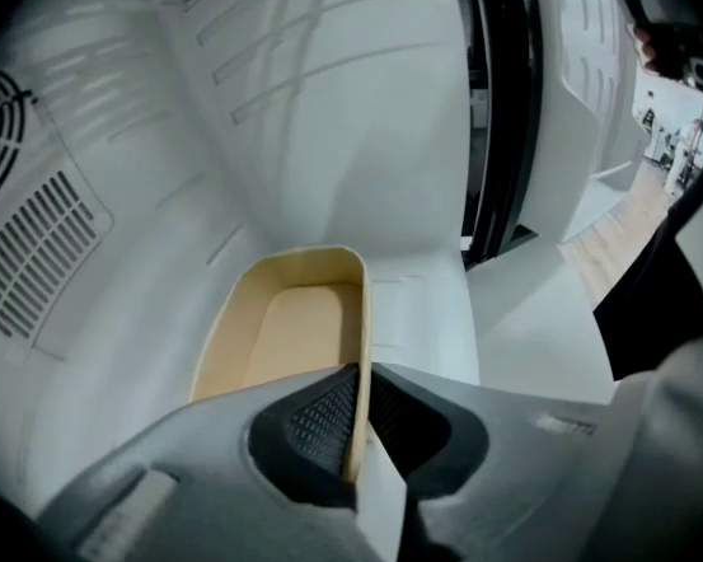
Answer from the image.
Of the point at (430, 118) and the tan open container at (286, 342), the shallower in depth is the point at (430, 118).
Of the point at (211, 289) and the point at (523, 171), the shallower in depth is the point at (523, 171).
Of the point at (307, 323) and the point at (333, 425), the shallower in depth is the point at (333, 425).
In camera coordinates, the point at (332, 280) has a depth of 6.5 inches.
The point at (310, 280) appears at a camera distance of 6.7 inches.
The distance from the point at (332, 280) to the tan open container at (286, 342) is 2.7 inches.
